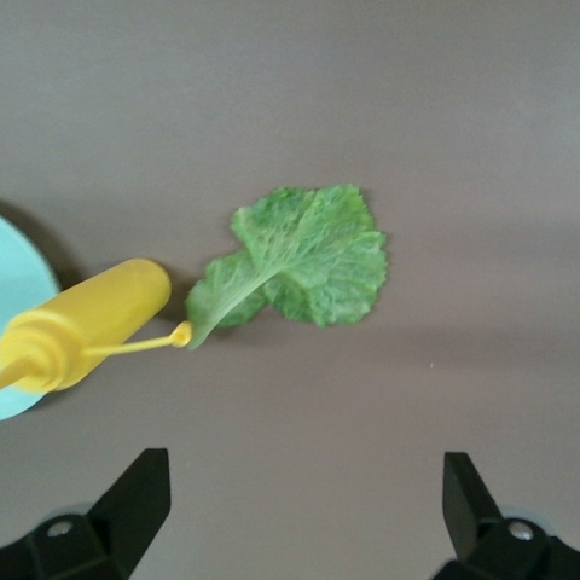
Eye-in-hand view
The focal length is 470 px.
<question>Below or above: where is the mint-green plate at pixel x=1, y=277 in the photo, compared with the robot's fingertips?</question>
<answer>Above.</answer>
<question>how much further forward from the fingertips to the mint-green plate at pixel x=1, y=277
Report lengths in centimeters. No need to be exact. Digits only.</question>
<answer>23</answer>
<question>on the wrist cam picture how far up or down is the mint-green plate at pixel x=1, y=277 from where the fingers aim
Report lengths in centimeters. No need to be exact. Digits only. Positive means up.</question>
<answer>5</answer>
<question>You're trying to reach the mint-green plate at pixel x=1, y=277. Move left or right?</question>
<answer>left</answer>
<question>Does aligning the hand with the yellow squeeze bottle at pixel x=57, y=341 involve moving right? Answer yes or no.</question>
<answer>No.</answer>
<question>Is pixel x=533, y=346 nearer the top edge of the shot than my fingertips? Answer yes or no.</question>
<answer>Yes.</answer>
